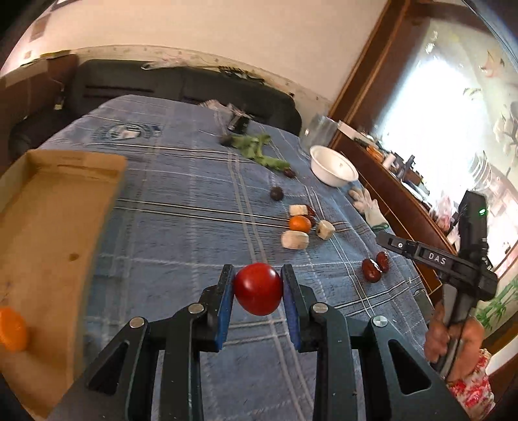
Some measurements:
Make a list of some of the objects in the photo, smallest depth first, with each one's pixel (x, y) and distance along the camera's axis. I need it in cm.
1. beige cylindrical piece: [291, 239]; 25.9 cm
2. dark round fruit: [372, 273]; 28.2 cm
3. orange ball: [299, 223]; 29.1 cm
4. beige cylindrical piece: [325, 230]; 31.1 cm
5. dark round fruit: [276, 193]; 33.9 cm
6. dark round fruit: [226, 140]; 42.9 cm
7. green leafy vegetable: [250, 147]; 45.4 cm
8. white glove: [363, 202]; 45.6 cm
9. white bowl: [330, 166]; 54.9 cm
10. clear plastic container: [321, 130]; 55.7 cm

